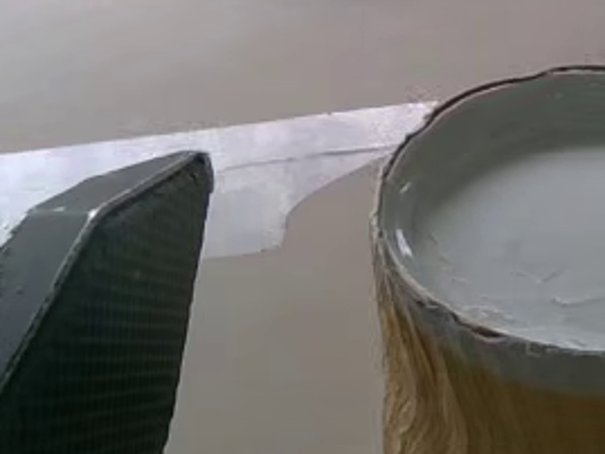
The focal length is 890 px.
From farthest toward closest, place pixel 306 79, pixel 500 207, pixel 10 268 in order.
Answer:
pixel 306 79 → pixel 500 207 → pixel 10 268

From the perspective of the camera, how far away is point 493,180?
0.106 metres

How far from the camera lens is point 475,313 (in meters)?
0.089

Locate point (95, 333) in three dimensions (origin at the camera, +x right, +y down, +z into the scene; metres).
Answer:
(-0.016, 0.008, 0.075)

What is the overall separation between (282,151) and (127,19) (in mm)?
122

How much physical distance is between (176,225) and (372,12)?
241 millimetres

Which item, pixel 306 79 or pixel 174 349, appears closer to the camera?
pixel 174 349

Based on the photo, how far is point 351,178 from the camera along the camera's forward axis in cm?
24.3

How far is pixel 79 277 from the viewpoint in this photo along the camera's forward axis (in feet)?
0.240

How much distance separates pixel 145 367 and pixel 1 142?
22.4 cm

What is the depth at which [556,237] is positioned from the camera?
0.316 ft

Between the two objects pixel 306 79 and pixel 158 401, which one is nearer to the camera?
pixel 158 401

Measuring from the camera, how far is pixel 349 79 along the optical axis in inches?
11.14

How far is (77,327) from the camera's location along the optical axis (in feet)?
0.237

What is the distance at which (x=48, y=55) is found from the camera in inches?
13.17

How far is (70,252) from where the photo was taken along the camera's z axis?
0.073 m

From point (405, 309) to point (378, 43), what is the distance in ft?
0.704

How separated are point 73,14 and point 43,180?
11.5cm

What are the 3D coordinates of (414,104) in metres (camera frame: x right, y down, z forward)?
(0.034, -0.037, 0.265)

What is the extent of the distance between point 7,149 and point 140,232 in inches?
8.57

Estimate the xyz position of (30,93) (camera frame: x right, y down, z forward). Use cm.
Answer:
(-9.0, -4.5, 31.3)

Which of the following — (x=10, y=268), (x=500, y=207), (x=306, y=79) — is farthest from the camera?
(x=306, y=79)
